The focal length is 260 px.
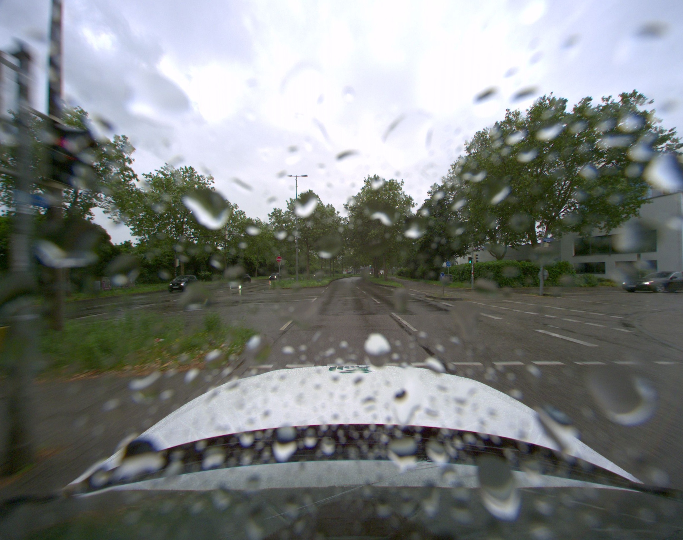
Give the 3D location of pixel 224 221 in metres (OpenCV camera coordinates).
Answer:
(-18.43, -7.07, 38.56)

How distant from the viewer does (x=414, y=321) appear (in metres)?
7.84

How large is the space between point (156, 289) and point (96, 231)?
7.53 m

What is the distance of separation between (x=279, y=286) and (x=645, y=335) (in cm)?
2415

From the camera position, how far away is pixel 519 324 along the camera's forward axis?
24.0ft

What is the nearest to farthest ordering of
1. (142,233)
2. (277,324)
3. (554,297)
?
(277,324), (554,297), (142,233)

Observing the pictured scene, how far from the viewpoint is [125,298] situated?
67.7ft

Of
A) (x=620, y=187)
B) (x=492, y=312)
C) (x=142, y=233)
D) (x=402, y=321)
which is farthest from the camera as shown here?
(x=142, y=233)

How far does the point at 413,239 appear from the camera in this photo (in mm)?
33170

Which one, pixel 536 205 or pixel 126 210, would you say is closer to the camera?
pixel 126 210

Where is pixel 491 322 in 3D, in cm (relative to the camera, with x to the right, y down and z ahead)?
(428, 158, 755)

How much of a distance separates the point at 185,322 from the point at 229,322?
1.17m

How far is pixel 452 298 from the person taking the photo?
13.9 meters

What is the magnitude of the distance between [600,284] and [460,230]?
46.3ft

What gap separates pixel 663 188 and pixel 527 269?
598 inches

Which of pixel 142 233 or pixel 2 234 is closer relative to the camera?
pixel 2 234

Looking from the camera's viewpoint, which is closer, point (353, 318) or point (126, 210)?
point (353, 318)

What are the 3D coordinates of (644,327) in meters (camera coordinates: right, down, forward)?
(8.26, 1.60, 7.09)

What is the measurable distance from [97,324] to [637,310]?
681 inches

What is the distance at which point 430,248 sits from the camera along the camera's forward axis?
122 ft

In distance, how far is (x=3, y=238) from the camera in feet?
55.0

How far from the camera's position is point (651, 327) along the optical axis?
23.0 feet

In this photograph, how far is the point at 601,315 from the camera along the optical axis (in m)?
8.71
